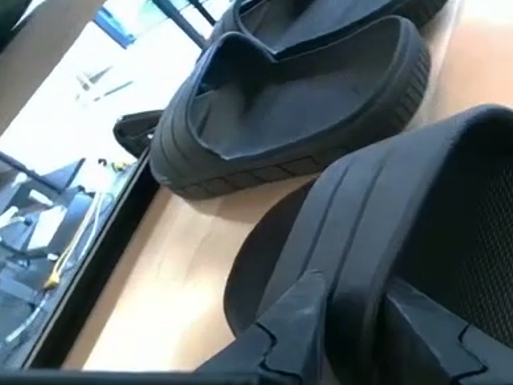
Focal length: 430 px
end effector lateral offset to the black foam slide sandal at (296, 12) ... left by 21 mm
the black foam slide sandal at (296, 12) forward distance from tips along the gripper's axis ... 246 mm
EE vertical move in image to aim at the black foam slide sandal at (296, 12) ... up
